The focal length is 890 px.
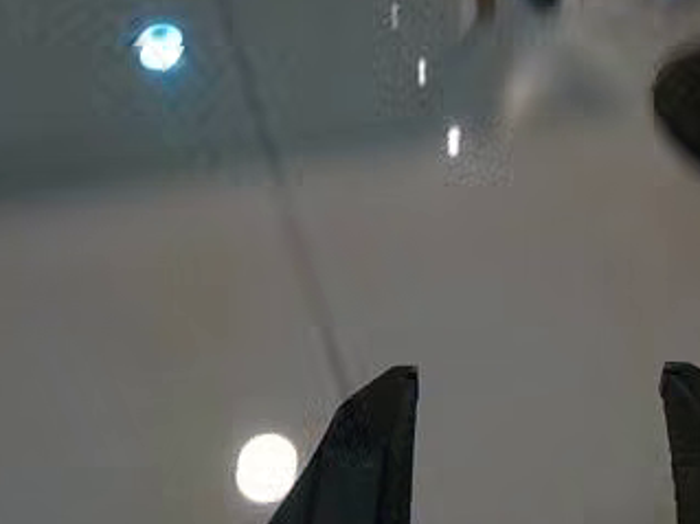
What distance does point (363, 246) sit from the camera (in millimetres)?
980

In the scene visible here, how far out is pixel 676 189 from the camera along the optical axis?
1.06 m

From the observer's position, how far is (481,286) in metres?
0.95

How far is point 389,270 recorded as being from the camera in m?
0.96

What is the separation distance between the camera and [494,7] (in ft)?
4.12

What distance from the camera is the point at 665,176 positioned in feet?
3.51

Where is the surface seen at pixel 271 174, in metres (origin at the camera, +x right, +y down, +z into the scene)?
(-0.089, -0.101, 1.041)

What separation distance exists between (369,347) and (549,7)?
0.64 m

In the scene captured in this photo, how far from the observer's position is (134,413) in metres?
0.86

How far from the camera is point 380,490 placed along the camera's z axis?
8.1cm

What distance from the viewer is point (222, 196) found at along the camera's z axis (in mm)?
1016

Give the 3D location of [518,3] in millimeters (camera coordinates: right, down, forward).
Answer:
(244, -373, 1270)

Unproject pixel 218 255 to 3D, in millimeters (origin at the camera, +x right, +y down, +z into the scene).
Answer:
(-138, -7, 966)
